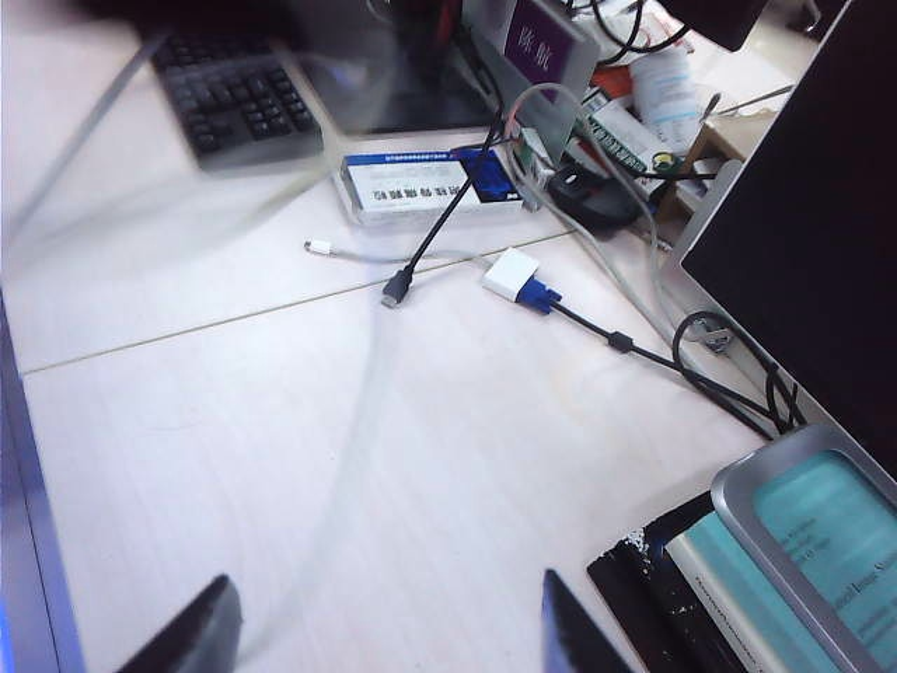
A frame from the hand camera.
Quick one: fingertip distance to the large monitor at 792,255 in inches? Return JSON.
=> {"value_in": 14}
